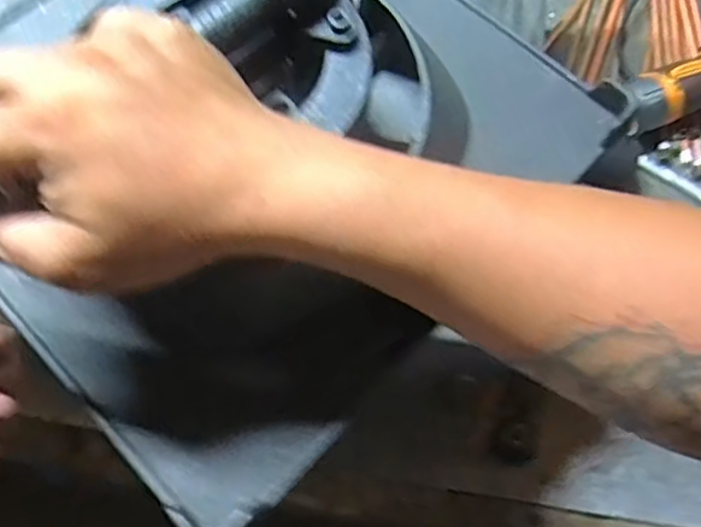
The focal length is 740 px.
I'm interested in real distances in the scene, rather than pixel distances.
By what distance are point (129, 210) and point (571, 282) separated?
154 millimetres

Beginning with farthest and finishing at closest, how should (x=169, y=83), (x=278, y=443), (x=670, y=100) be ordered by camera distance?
(x=670, y=100) → (x=278, y=443) → (x=169, y=83)

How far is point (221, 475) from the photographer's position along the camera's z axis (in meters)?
0.330

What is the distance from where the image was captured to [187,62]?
272mm

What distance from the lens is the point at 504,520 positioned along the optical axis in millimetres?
619

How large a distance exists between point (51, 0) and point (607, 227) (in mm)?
338

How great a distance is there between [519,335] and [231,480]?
0.465ft

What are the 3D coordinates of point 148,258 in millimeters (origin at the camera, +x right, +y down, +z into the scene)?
(-69, -2, 256)

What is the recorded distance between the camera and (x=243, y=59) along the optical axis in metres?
0.345

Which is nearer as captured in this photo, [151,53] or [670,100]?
[151,53]

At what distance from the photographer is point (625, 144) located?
69.3 centimetres

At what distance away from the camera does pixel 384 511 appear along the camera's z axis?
60.6 cm

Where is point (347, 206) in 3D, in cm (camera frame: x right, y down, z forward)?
(-0.1, -2.0, 25.7)

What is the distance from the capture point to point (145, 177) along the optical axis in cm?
24.5

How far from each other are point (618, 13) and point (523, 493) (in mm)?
530

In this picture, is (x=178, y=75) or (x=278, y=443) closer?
(x=178, y=75)

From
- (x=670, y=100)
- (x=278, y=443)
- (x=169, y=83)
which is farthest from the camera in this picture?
(x=670, y=100)

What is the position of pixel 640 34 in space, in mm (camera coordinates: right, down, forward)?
(326, -258, 799)

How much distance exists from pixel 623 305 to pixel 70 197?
0.192 m

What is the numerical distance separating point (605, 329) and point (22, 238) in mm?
205

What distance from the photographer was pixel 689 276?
0.259m

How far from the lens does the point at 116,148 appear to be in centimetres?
24.3
